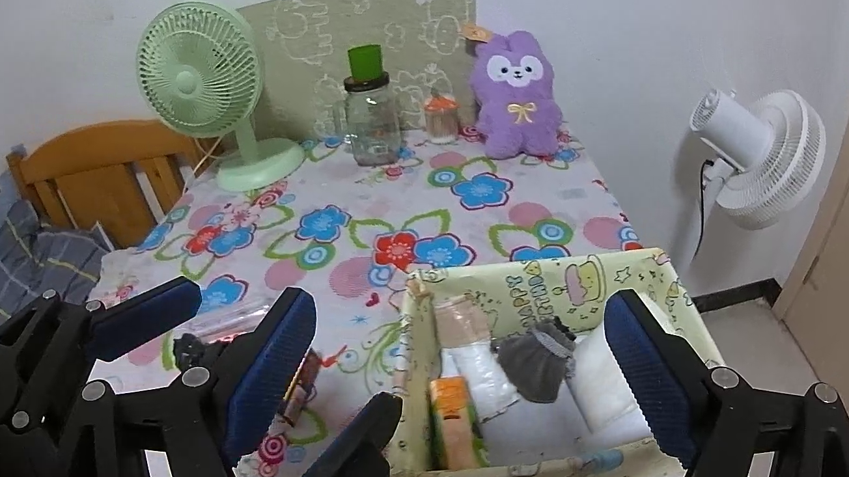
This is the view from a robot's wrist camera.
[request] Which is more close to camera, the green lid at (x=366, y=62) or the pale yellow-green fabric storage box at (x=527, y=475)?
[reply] the pale yellow-green fabric storage box
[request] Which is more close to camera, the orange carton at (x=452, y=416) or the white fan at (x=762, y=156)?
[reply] the orange carton
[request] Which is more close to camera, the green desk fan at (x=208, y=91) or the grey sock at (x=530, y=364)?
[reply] the grey sock
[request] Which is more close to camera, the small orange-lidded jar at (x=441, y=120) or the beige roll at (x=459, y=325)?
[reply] the beige roll
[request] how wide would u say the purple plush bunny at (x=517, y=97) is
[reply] roughly 4.8 in
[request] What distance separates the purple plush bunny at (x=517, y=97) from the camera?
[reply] roughly 23.8 in
